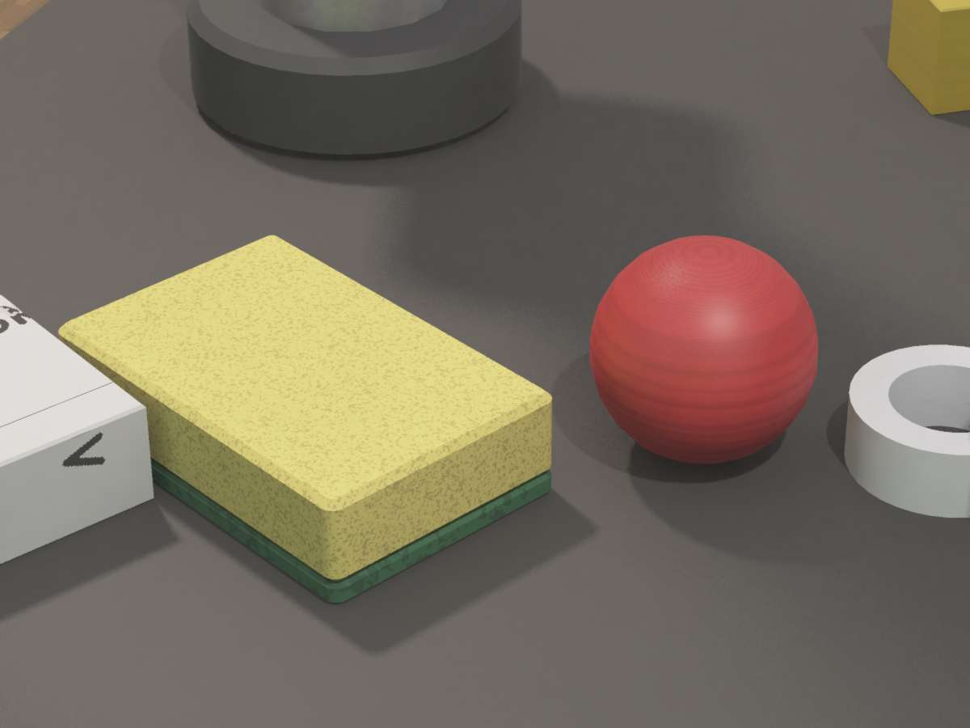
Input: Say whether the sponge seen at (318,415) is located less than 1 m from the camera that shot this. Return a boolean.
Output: true
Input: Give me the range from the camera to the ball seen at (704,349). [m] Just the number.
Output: 0.657
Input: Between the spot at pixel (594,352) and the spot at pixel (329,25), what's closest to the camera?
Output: spot at pixel (594,352)
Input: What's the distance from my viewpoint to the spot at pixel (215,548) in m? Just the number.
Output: 0.664
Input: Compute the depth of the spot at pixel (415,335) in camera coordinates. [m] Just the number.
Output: 0.692
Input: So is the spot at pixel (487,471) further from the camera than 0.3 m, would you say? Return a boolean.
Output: true
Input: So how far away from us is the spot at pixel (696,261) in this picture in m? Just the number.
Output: 0.668
